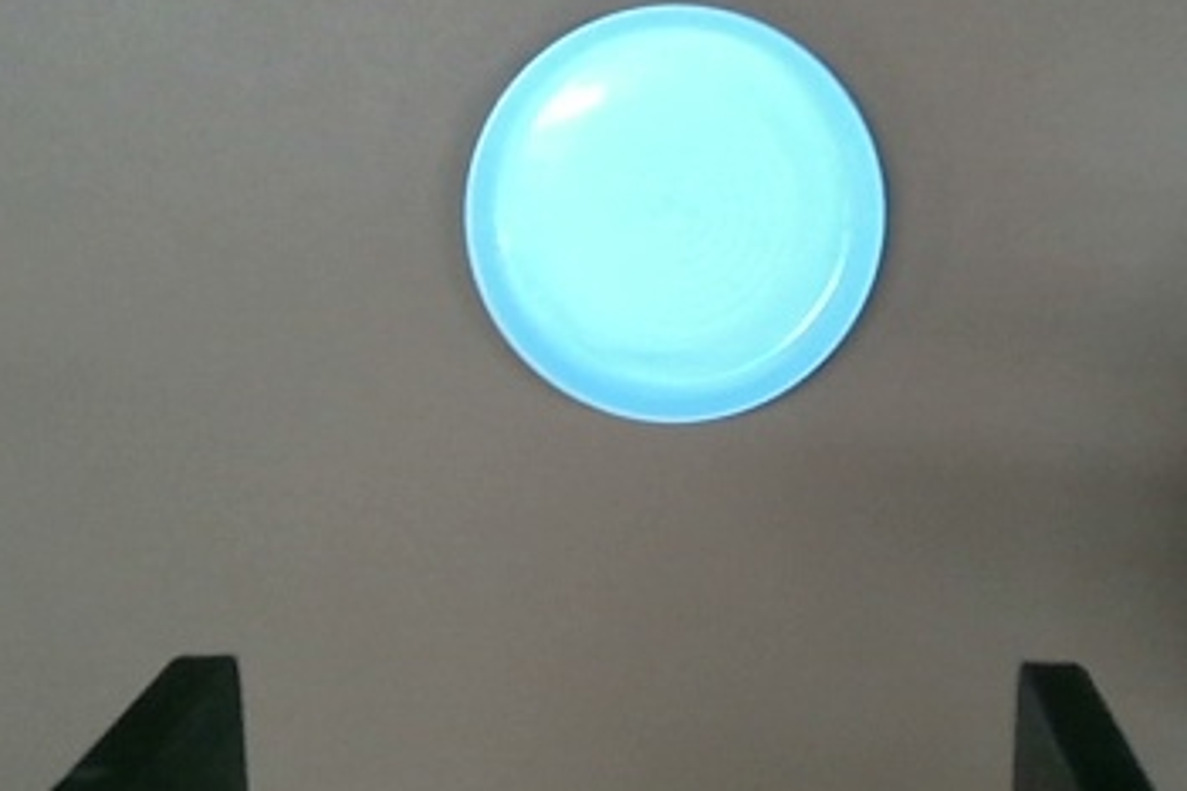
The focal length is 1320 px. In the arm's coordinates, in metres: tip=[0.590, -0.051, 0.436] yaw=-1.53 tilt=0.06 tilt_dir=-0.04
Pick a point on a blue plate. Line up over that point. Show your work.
Blue plate: at (674, 177)
Where the gripper would land: (686, 349)
Offset right in the picture ≈ -0.004 m
Offset up in the picture ≈ 0.078 m
Picture right, in the arm's axes = (cos(yaw), sin(yaw)) = (cos(-1.53), sin(-1.53)) = (0.041, -0.999)
Picture up, in the arm's axes = (-sin(yaw), cos(yaw)) = (0.999, 0.041)
Move = offset right × picture right + offset up × picture up = -0.004 × (0.041, -0.999) + 0.078 × (0.999, 0.041) = (0.078, 0.007) m
Goal = tip + move = (0.590, -0.051) + (0.078, 0.007) = (0.668, -0.044) m
Length of the move = √(0.078² + 0.007²) = 0.078 m
Already lined up (within 0.02 m)? 0.078 ≥ 0.02, so no
